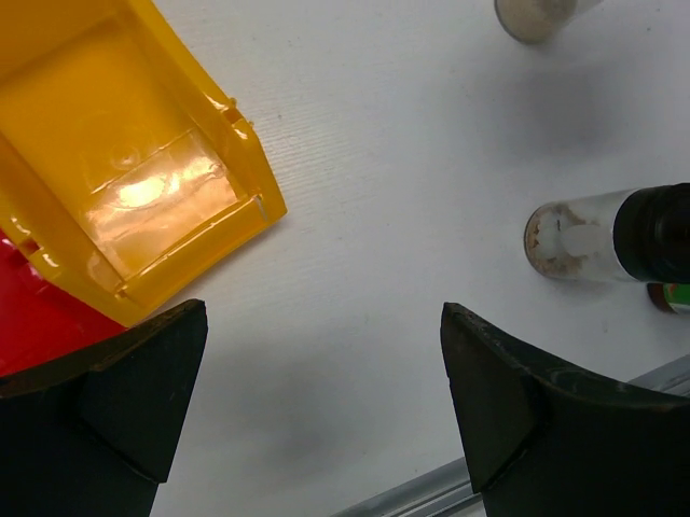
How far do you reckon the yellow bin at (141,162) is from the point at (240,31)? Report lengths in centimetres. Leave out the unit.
11.4
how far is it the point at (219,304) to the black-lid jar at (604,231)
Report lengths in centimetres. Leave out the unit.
26.0
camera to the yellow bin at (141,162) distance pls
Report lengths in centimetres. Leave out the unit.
27.5
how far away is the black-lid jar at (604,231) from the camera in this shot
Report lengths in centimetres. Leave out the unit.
27.3
